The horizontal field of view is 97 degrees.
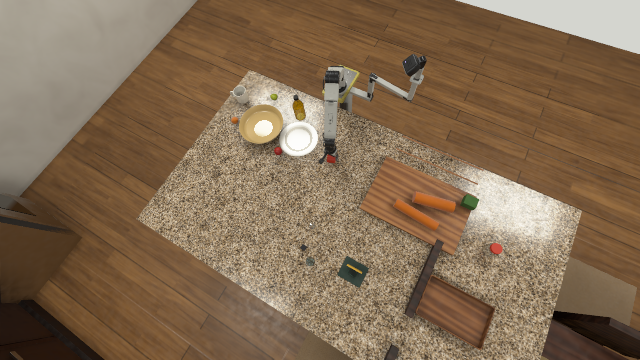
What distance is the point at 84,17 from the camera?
2.809 m

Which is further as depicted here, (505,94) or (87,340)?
(505,94)

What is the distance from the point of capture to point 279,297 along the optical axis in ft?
5.184

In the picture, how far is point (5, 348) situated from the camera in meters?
2.010

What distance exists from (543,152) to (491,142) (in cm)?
46.8

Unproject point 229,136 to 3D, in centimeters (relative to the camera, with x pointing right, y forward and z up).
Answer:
(-62.4, 196.5, 30.0)

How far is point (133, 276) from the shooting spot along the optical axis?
2611 millimetres

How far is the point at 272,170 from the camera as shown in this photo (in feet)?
6.073

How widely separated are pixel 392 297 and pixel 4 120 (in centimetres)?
365.7

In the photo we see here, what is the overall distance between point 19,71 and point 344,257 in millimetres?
3307

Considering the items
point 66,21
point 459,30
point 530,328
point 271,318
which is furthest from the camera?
point 459,30

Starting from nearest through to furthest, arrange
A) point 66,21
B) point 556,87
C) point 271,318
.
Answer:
point 271,318 < point 66,21 < point 556,87

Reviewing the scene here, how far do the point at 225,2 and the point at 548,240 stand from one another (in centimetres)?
427.8

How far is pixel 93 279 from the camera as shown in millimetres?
2630

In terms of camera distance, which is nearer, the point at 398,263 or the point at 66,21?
the point at 398,263

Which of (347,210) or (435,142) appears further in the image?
(435,142)

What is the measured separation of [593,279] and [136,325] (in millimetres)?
3485

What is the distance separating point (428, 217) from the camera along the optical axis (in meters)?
1.608

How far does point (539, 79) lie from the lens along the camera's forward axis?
2998 millimetres

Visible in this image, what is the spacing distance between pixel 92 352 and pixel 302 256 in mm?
2192

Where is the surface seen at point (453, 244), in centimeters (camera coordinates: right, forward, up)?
(74.1, 158.2, -35.8)

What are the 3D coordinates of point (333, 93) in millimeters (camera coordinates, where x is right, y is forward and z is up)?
(71, 1499, 455)

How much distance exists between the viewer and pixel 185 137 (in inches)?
121.57
